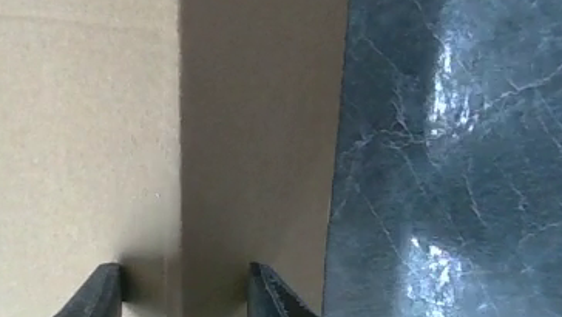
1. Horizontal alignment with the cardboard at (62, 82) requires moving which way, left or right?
Left for the cardboard at (62, 82).
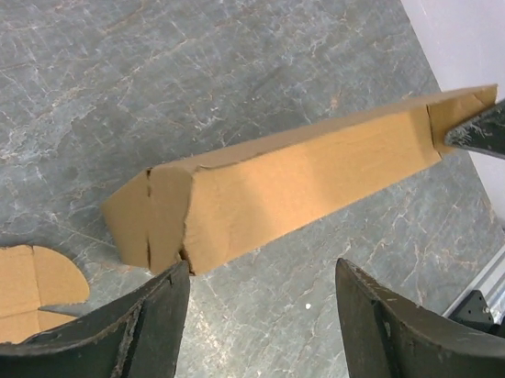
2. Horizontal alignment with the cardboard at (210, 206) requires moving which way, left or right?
Left for the cardboard at (210, 206).
